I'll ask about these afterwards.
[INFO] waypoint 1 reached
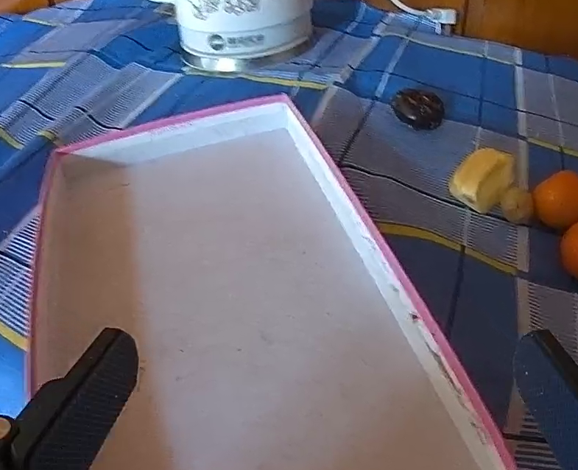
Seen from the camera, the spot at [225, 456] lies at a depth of 186 millimeters.
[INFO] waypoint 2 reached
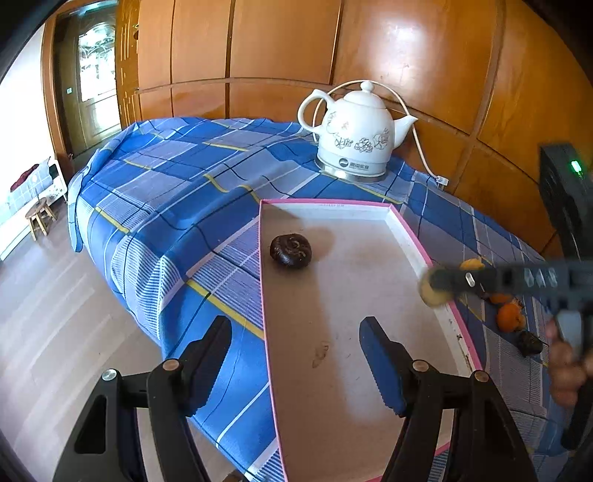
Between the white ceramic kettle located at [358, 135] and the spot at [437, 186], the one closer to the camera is the white ceramic kettle located at [358, 135].
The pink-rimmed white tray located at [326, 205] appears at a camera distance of 295 millimeters.
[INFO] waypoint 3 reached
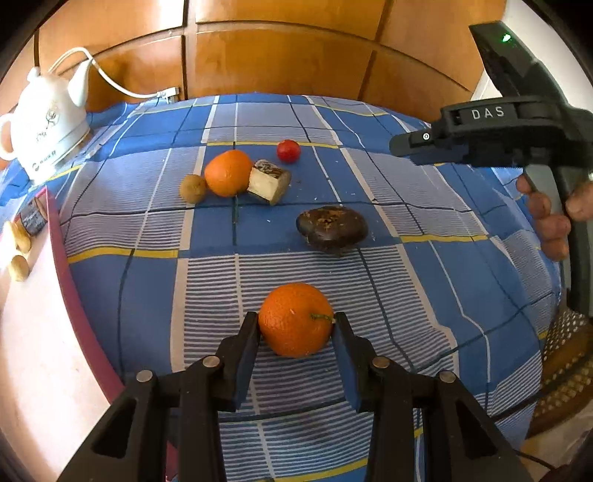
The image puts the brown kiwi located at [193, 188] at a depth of 165 millimeters.
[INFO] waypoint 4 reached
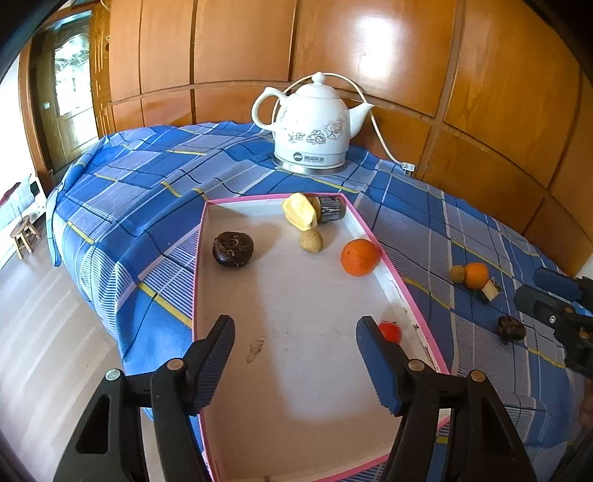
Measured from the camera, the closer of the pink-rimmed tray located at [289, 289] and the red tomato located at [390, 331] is the red tomato.
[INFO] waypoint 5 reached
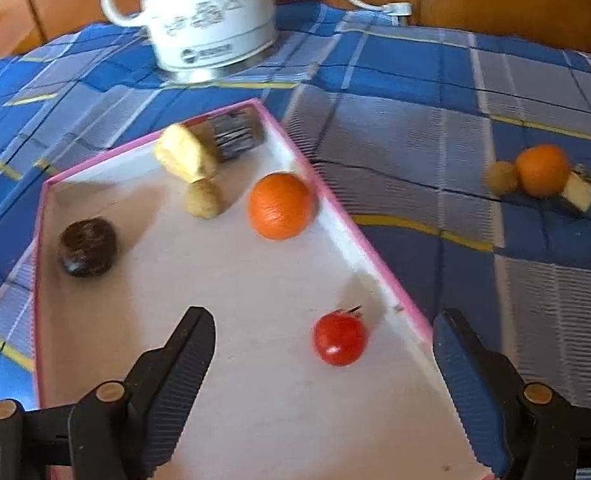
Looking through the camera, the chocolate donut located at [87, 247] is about 226 millimeters away.
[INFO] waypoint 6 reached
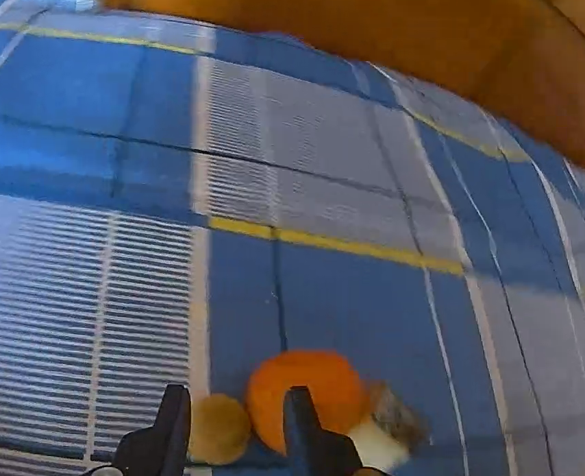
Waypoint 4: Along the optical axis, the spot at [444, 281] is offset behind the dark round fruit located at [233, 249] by 36 millimeters.
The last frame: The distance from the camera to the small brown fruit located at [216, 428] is 131 millimeters.
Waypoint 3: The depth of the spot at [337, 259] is 166 millimeters.
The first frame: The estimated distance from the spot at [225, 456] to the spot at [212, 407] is 26 millimeters.
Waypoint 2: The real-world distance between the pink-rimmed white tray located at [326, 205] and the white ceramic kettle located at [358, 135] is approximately 170 millimeters.
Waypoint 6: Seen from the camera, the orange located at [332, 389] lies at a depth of 139 millimeters.
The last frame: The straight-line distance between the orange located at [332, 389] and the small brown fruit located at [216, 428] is 42 millimeters.
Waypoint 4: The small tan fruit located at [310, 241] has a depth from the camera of 249 millimeters.
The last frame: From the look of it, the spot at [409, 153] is 313 millimeters from the camera.
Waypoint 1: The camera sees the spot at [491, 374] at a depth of 202 millimeters.
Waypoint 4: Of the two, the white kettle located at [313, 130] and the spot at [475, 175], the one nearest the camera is the white kettle located at [313, 130].
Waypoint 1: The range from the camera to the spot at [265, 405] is 203 millimeters.
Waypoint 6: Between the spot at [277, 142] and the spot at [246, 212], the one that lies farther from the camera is the spot at [277, 142].
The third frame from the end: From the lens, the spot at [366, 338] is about 99 millimeters away.
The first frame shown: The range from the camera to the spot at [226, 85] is 416 millimeters.
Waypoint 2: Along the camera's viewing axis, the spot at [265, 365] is 176 millimeters out.
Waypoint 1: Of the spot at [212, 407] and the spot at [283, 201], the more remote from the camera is the spot at [283, 201].
